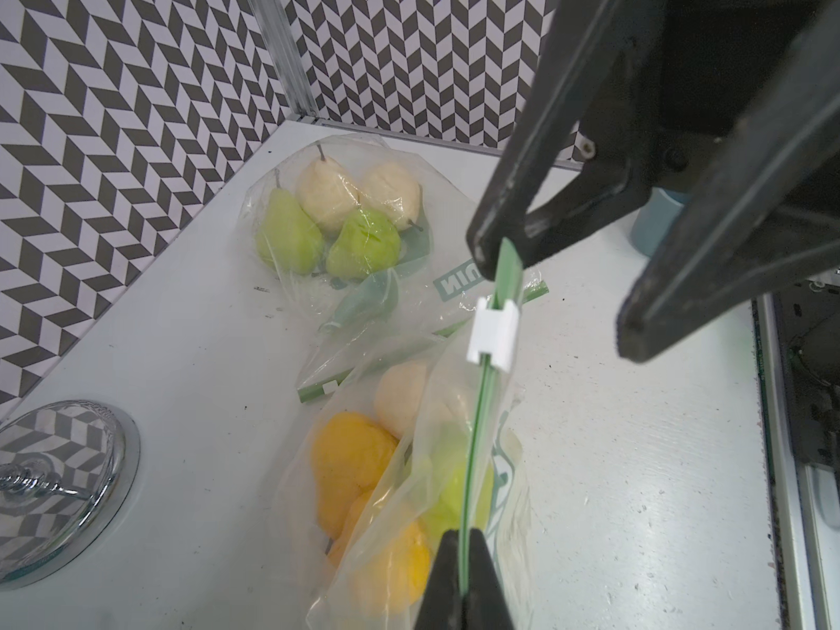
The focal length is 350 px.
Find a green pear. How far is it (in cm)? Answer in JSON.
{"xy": [290, 239], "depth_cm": 37.6}
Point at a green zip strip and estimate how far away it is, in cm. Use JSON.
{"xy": [311, 392], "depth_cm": 34.8}
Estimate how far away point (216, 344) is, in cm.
38.7
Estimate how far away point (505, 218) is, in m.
0.092
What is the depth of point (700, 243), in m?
0.066
